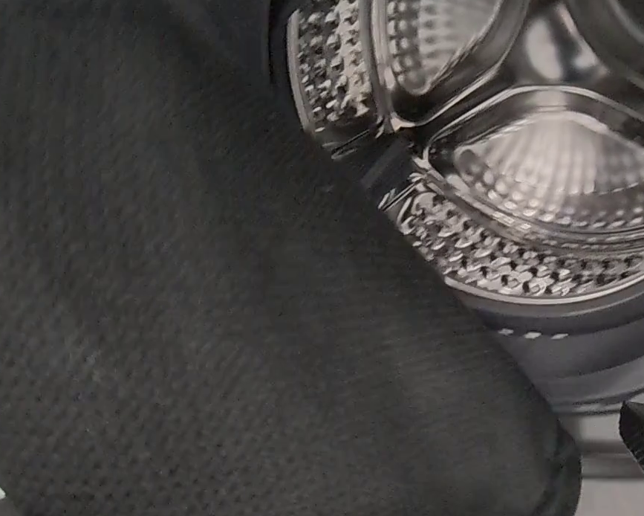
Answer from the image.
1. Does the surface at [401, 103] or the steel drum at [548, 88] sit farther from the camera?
the surface at [401, 103]
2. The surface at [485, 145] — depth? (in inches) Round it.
about 17 inches
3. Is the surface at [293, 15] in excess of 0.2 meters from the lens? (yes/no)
yes
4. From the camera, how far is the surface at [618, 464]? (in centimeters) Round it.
about 17 centimeters
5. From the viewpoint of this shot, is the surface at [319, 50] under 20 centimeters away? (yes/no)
no
